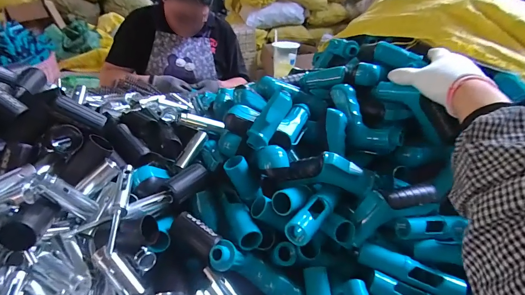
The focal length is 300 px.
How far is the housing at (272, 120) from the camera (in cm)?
40.6
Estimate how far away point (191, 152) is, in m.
0.444
